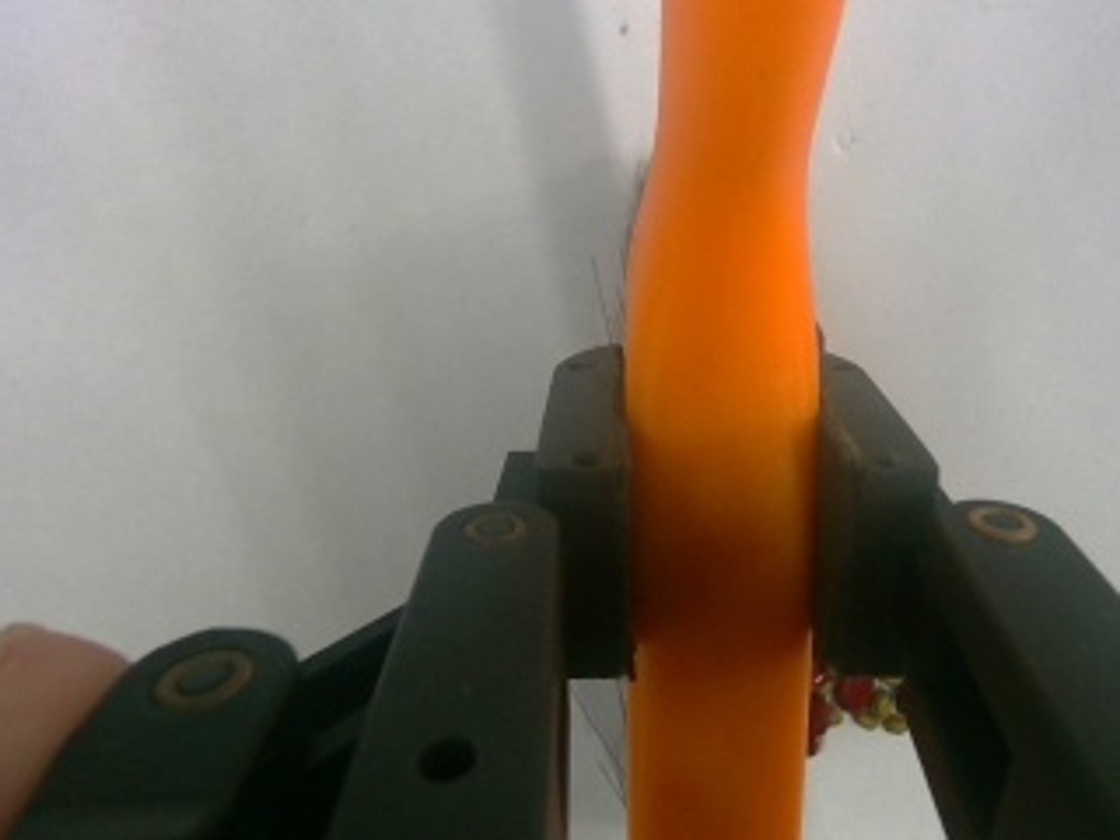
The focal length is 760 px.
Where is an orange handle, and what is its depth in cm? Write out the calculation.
Location: (722, 323)
Opposite edges: (629, 415), (815, 423)
Apparent span = sqrt((815 - 629)^2 + (423 - 415)^2) = 186 px
Physical span ≈ 1.9 cm
Depth = focal length * physical span / apparent span = 760 * 1.9 / 186 = 7.8 cm
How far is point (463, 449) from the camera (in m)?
0.157
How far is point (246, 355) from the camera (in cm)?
15.1
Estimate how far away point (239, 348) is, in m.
0.151
